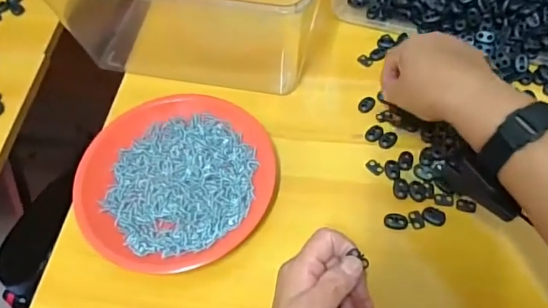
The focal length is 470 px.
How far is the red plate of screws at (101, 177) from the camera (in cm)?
47.9
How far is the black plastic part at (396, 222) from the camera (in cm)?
45.1
